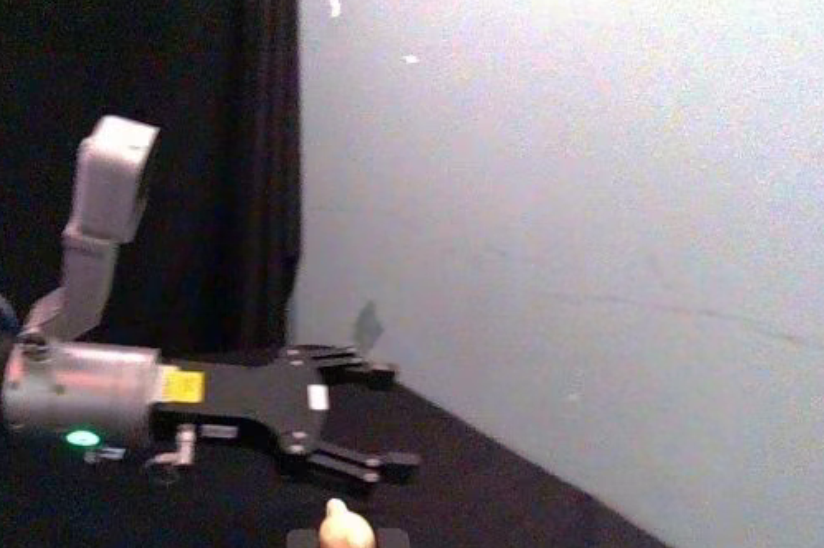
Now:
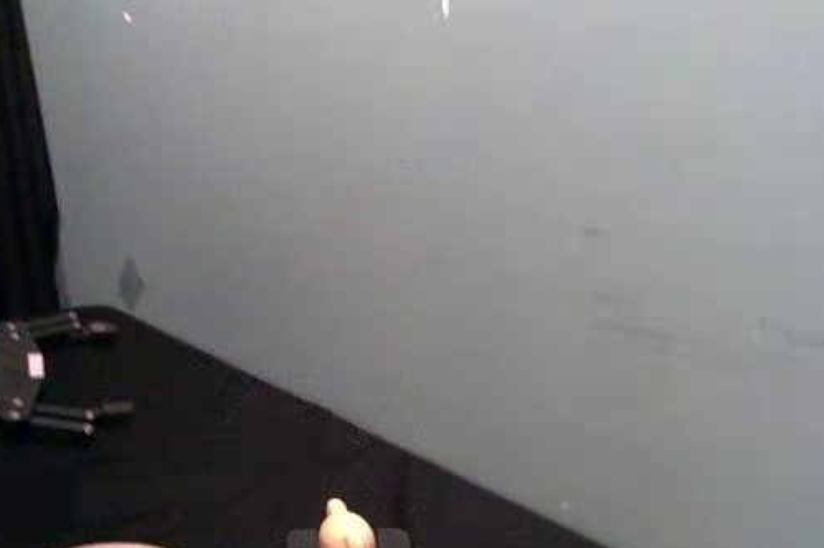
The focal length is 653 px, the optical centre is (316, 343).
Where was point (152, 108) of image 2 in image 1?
[424, 148]
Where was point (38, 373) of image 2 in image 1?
[321, 407]
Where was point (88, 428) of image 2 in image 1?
[371, 475]
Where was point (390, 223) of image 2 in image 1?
[721, 289]
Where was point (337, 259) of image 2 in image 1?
[634, 325]
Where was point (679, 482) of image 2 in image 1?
out of view
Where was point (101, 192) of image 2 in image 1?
[351, 231]
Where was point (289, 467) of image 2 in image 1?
out of view
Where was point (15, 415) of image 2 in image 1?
[297, 448]
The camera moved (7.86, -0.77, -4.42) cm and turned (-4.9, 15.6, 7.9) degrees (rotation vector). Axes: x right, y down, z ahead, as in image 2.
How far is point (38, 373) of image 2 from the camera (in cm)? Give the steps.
Match in image 1: (321, 407)
Lens distortion: small
With the camera's turn undone = (321, 407) rotated by (4.9, -15.6, -7.9) degrees = (145, 363)
Shift in x = 145 − 38 = 107 px
Pixels from centre = 145 − 316 = -171 px
Depth = (focal length × move right − pixels from centre × move ahead) ÷ shift = (653 × 7.86 − (-171) × (-4.42)) ÷ 107 = (5132.58 − 755.82) ÷ 107 = 4376.76 ÷ 107 = 40.9 cm
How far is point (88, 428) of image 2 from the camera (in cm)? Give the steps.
Match in image 1: (371, 475)
Lens distortion: small
With the camera's turn undone = (371, 475) rotated by (4.9, -15.6, -7.9) degrees = (206, 422)
Shift in x = 206 − 88 = 118 px
Pixels from centre = 206 − 316 = -110 px
Depth = (focal length × move right − pixels from centre × move ahead) ÷ shift = (653 × 7.86 − (-110) × (-4.42)) ÷ 118 = (5132.58 − 486.2) ÷ 118 = 4646.38 ÷ 118 = 39.4 cm
